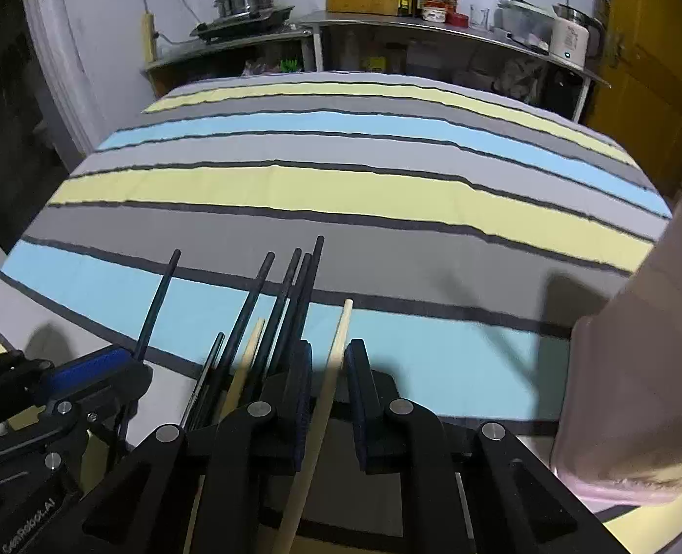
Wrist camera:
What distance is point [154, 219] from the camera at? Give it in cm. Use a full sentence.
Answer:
From the lens, point [154, 219] is about 18.2 cm away.
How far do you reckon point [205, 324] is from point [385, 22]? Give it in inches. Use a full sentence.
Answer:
Measured point to point, point [205, 324] and point [385, 22] are 39.9 in apart.
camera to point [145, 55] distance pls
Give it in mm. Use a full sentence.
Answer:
The range from the camera to point [145, 55] is 776 mm.
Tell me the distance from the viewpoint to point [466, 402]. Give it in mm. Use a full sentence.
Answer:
The distance between the lens and point [466, 402] is 109 mm.
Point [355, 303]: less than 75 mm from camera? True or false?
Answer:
false
